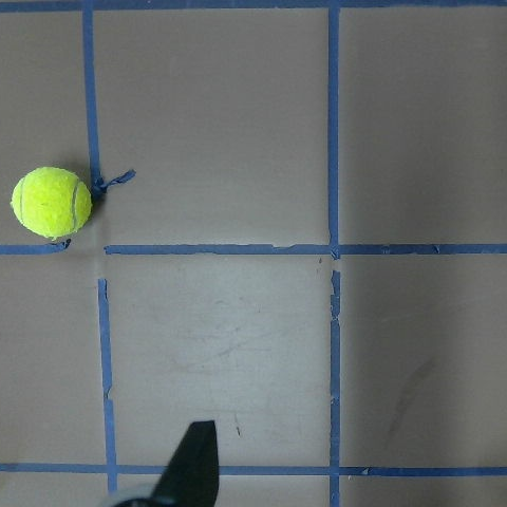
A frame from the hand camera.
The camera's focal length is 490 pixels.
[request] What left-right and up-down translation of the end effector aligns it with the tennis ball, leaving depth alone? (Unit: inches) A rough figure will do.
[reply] Left 10 inches; up 3 inches
